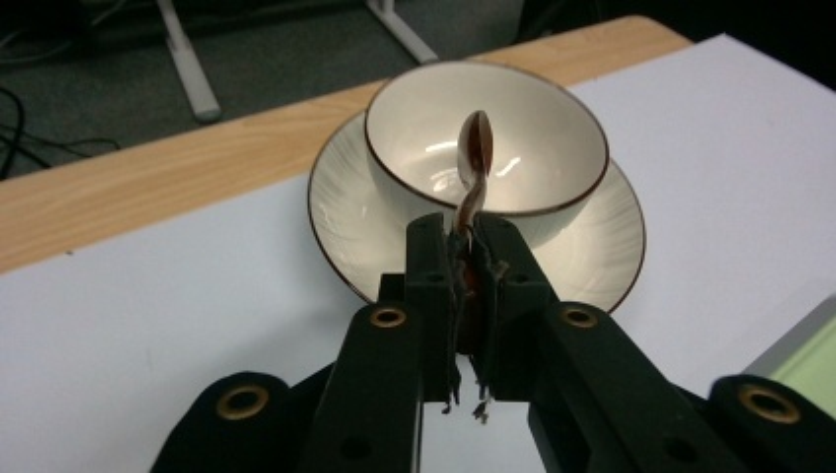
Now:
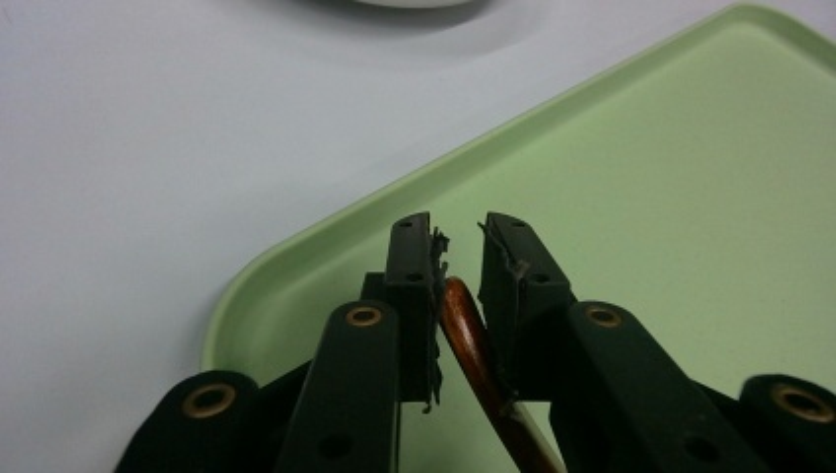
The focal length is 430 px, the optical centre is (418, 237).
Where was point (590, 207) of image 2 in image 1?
out of view
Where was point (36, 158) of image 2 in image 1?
out of view
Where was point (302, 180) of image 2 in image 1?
out of view
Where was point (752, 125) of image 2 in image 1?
out of view
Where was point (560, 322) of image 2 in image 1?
on the gripper
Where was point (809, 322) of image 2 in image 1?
out of view
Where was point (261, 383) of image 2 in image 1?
on the gripper
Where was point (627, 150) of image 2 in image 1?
out of view
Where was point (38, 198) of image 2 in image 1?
out of view
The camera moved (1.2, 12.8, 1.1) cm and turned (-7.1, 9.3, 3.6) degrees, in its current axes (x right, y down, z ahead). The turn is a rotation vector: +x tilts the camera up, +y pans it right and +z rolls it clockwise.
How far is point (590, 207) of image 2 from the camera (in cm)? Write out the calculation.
Same point in image 1: out of view, so can't triangulate
Depth ≈ 16.5 cm
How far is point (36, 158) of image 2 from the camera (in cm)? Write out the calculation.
Same point in image 1: out of view, so can't triangulate
Depth ≈ 13.6 cm
